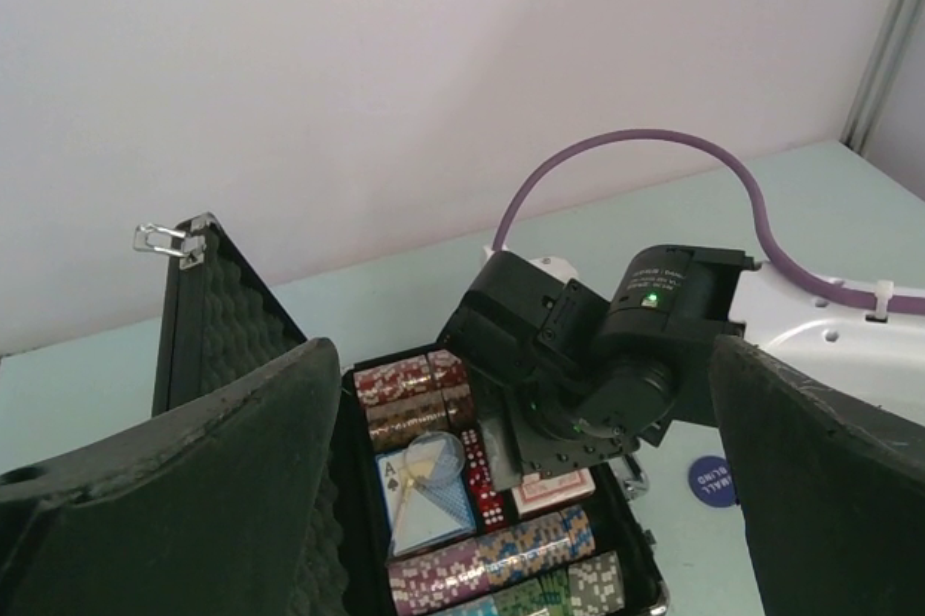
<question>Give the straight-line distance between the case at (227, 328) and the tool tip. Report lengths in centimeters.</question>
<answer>34.8 cm</answer>
